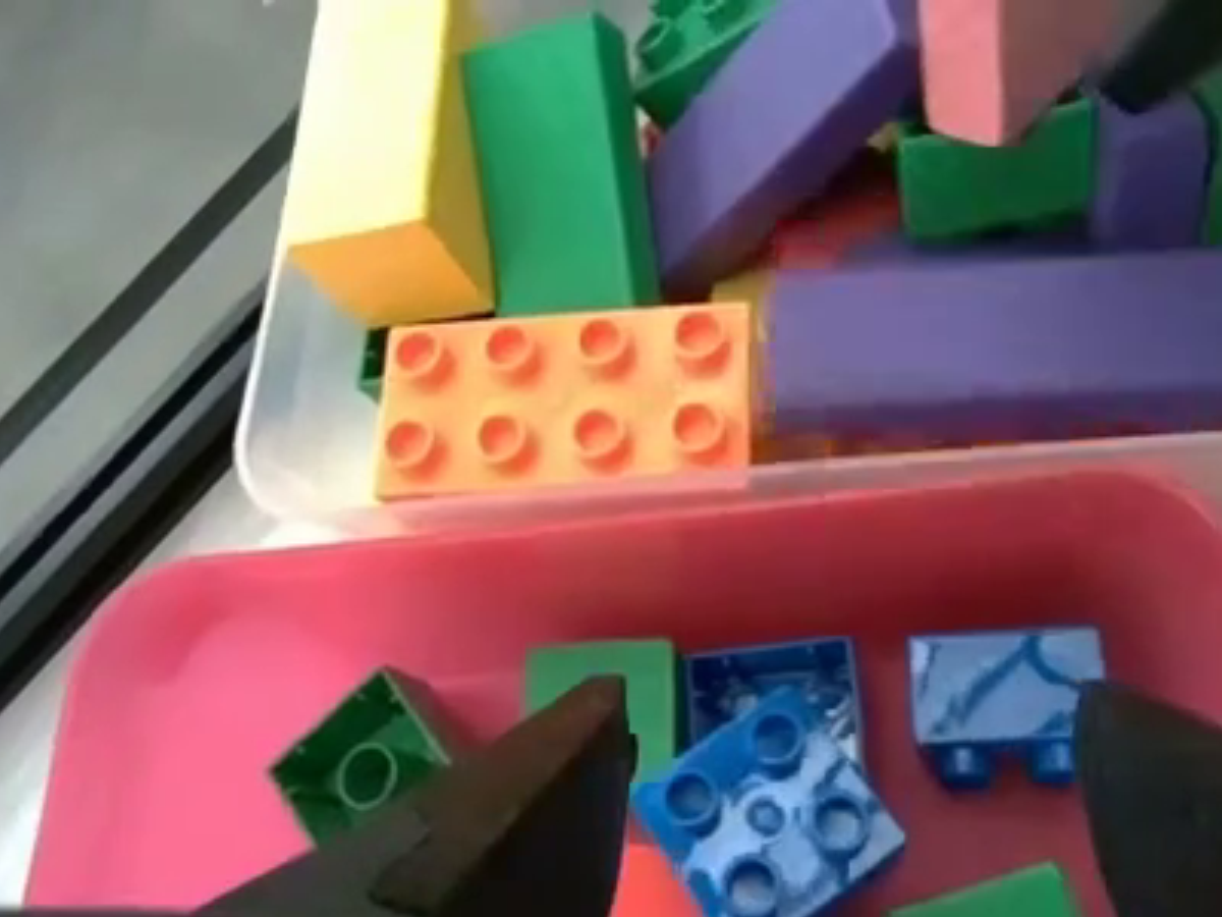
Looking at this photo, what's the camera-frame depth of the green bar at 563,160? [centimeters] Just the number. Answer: 18.9
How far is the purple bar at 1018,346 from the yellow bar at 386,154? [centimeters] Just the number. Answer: 11.9
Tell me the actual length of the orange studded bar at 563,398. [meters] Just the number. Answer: 0.064
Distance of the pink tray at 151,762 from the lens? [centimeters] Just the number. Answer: 17.6
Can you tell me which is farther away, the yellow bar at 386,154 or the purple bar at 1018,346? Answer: yellow bar
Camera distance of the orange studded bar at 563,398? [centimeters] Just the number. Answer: 16.4
